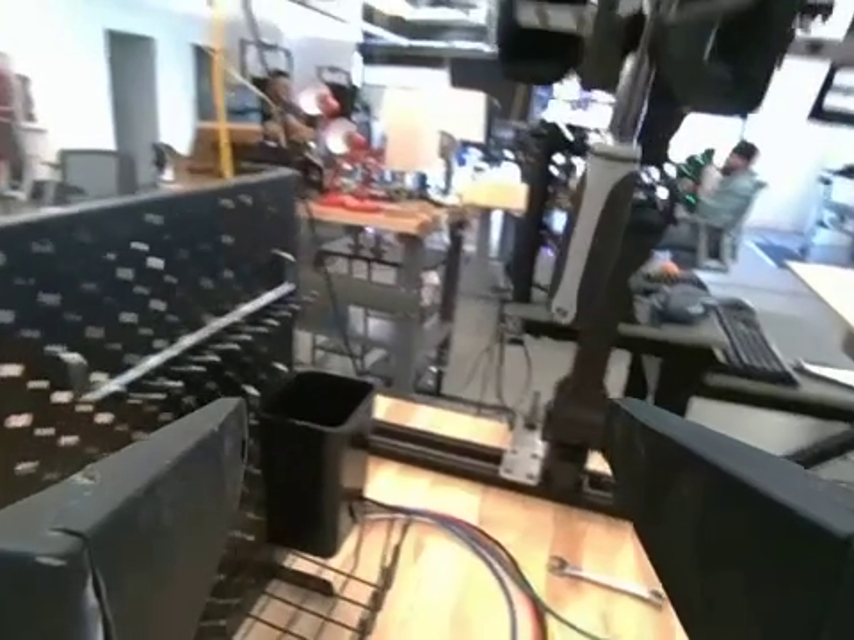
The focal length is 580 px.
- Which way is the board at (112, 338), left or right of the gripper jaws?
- From what I can see, left.
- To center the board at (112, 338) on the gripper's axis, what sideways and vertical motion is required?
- You'd move 156 mm left and 57 mm down.
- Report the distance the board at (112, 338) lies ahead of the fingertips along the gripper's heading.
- Something like 192 mm.
